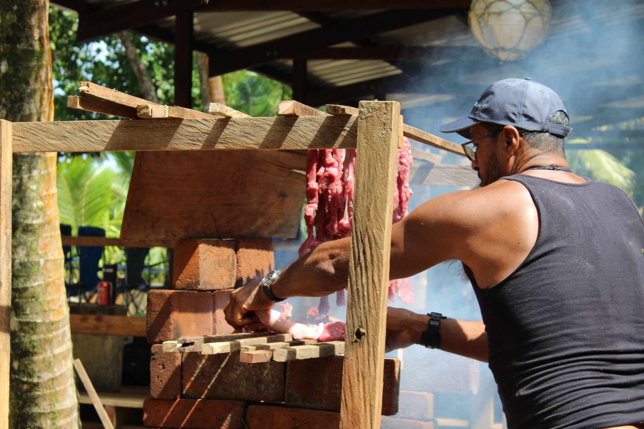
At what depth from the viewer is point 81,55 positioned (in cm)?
1352

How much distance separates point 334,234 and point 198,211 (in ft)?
2.58

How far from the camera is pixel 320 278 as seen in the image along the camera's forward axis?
2.57 metres

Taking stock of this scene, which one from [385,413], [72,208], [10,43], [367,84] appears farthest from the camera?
[72,208]

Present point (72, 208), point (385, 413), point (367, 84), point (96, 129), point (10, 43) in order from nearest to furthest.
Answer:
point (96, 129), point (385, 413), point (10, 43), point (367, 84), point (72, 208)

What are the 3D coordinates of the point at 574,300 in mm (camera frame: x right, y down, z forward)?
(831, 284, 2082)

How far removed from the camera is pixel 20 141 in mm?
2654

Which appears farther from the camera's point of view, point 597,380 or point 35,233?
point 35,233

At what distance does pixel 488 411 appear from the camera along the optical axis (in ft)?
18.5

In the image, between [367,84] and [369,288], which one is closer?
[369,288]

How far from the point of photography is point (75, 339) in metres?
6.87

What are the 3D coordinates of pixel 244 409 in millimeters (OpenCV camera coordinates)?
(-402, 1006, 3260)

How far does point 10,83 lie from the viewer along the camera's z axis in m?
3.92

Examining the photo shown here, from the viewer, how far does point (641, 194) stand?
1280 cm

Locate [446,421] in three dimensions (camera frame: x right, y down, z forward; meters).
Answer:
(1.15, 1.92, 5.85)

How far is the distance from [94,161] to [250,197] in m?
12.9

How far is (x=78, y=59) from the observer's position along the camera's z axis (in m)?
13.6

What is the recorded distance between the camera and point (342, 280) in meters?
2.52

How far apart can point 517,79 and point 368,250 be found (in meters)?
1.01

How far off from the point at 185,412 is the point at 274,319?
0.70 meters

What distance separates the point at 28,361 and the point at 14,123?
1891 millimetres

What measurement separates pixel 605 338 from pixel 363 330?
802mm
